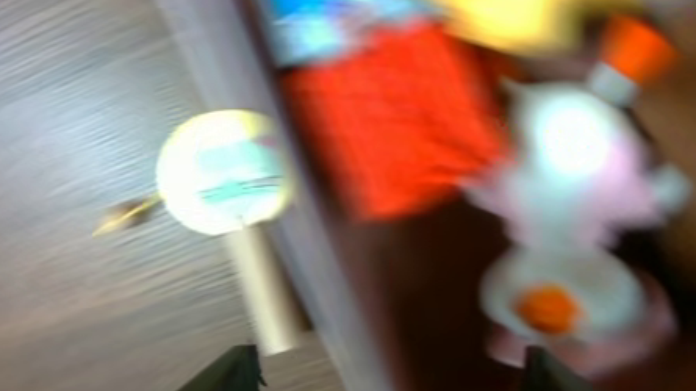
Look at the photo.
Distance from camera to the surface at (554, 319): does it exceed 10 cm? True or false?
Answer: true
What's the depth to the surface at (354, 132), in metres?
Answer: I'd say 0.142 m.
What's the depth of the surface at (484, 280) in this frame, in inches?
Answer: 8.2 in from the camera.
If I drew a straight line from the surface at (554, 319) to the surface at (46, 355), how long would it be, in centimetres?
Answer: Close to 22.4 cm.
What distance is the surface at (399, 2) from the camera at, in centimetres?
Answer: The surface at (399, 2) sits about 13.2 cm away.
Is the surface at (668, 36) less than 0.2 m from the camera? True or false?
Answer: true
